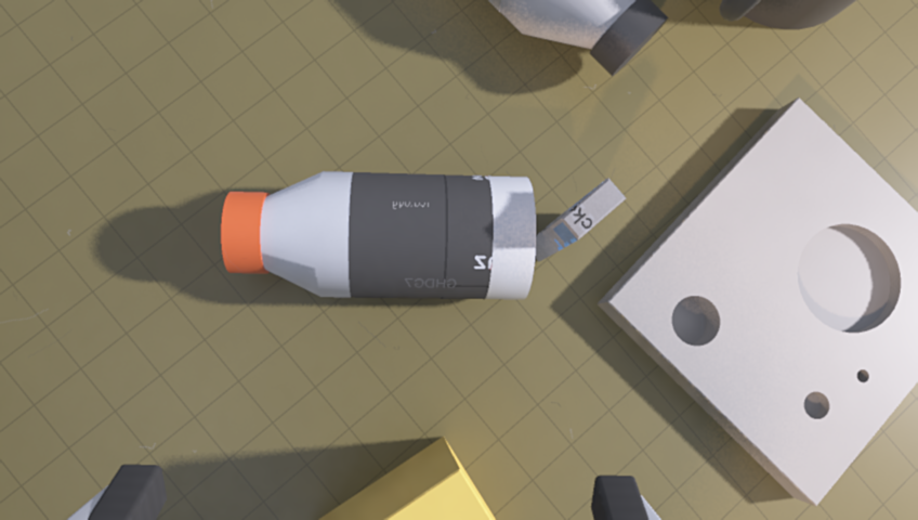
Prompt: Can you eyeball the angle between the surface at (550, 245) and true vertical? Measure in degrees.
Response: 0

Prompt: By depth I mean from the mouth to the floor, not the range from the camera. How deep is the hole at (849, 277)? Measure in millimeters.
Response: 6

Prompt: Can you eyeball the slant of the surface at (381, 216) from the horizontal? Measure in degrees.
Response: 7

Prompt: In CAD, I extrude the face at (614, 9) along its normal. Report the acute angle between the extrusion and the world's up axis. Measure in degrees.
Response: 34

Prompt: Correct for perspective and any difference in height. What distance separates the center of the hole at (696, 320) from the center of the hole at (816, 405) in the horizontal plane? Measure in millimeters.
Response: 59

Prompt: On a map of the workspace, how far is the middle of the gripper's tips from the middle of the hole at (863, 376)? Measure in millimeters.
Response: 191

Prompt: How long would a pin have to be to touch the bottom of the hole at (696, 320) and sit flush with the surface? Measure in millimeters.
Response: 13

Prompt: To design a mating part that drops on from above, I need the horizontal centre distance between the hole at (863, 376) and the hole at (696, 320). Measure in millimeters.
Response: 73

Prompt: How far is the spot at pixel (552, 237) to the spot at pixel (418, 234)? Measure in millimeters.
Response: 49

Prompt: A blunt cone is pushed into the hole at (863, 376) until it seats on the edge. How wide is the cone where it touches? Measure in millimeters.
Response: 5

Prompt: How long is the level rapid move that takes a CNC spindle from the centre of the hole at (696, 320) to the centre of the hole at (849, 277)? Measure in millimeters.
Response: 69

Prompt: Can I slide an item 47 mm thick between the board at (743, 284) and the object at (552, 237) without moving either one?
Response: No

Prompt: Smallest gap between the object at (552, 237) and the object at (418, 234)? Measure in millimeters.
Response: 5

